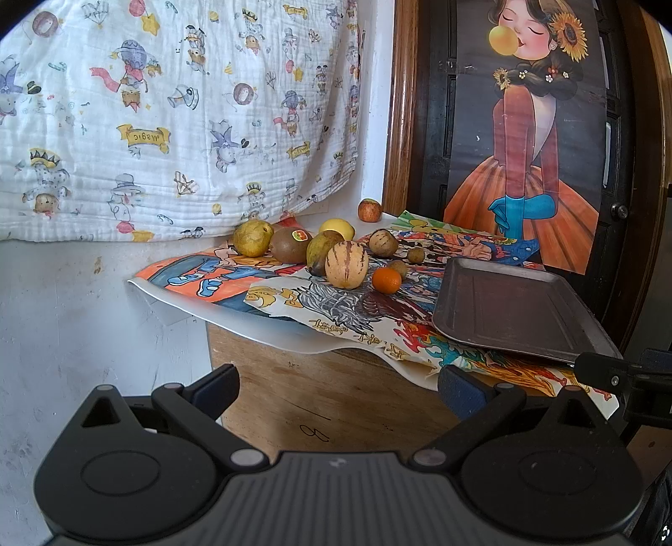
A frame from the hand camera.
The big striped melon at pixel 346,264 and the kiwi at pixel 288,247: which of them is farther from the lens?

the kiwi

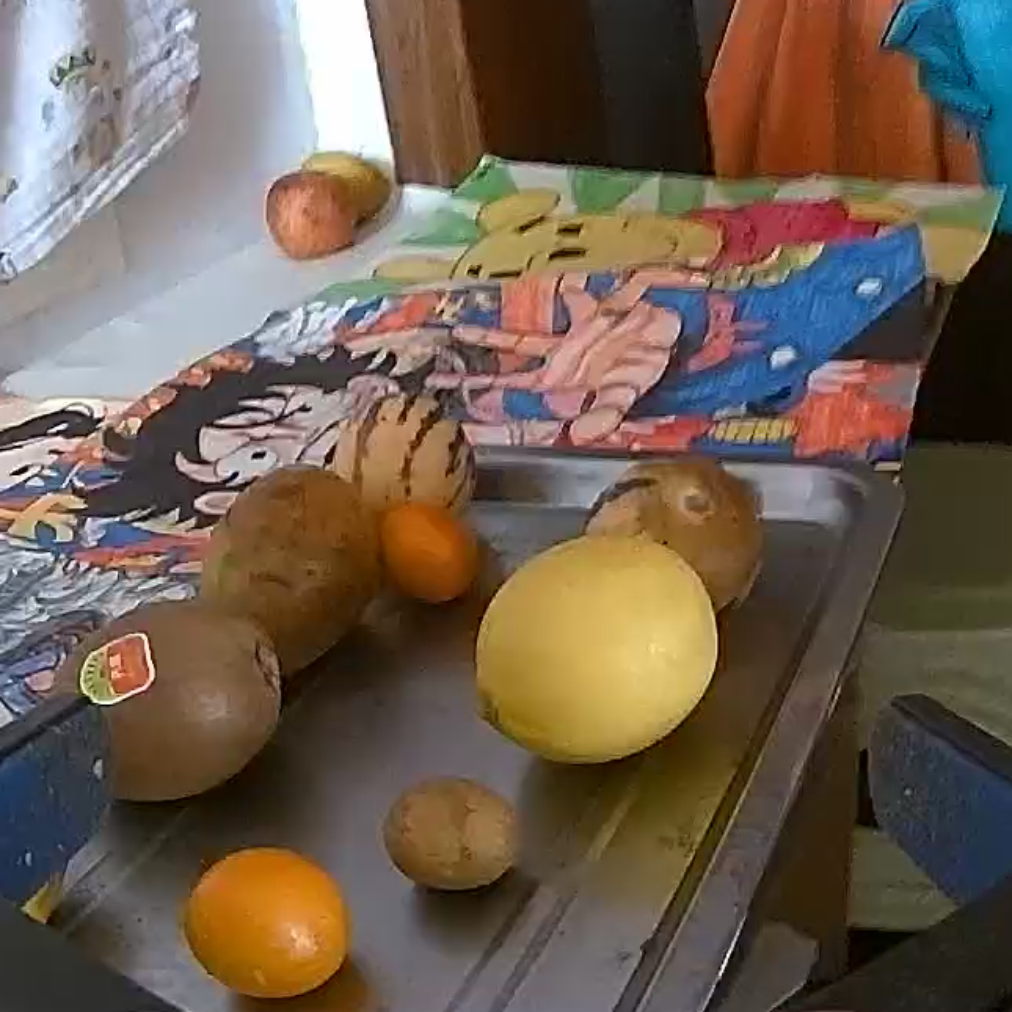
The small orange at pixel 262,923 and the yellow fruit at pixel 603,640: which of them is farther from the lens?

the yellow fruit

